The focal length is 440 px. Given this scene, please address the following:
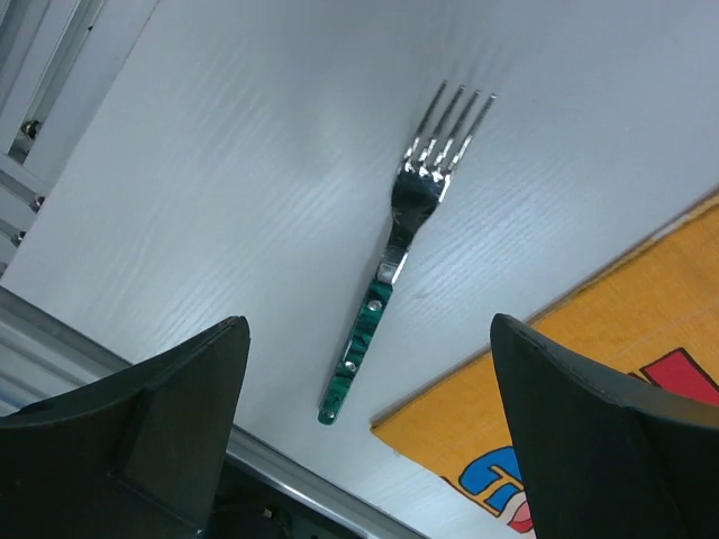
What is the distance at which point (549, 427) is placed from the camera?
10.0 centimetres

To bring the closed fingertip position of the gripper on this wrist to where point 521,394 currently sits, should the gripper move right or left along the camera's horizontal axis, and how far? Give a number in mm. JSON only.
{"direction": "right", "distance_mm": 41}

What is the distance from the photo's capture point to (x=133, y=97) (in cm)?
18.8

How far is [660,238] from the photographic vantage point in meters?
0.206

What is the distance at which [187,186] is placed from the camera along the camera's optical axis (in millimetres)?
208

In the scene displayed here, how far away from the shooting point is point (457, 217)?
8.18 inches

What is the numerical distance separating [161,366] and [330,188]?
125 millimetres

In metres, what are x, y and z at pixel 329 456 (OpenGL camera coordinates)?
(-0.025, -0.130, -0.306)

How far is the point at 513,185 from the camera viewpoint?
0.198 meters

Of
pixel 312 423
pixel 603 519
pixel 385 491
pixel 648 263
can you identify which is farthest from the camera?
pixel 385 491

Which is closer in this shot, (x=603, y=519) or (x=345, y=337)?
(x=603, y=519)

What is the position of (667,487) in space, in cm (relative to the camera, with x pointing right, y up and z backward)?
(4.2, -3.1, -6.1)

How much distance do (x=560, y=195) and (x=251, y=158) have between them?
0.142 meters

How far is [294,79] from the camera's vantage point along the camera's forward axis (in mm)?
181

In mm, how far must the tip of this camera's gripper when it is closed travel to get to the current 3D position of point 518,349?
50

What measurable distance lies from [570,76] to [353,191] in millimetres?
101

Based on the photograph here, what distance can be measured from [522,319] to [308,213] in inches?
4.99

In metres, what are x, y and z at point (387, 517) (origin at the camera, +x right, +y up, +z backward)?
(0.017, -0.196, -0.346)

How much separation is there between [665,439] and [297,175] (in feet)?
0.568

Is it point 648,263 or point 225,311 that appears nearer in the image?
point 648,263

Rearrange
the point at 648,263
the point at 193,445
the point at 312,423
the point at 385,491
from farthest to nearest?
the point at 385,491, the point at 312,423, the point at 648,263, the point at 193,445

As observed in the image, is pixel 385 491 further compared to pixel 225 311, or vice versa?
pixel 385 491

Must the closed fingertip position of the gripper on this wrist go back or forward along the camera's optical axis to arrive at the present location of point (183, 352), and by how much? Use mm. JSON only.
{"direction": "back", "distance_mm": 41}

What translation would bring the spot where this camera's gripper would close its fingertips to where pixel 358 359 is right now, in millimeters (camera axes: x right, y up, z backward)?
(-5, -31, -97)

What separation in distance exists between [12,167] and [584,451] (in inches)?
10.65

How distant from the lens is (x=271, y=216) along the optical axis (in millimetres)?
213

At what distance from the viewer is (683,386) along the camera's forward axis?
249 millimetres
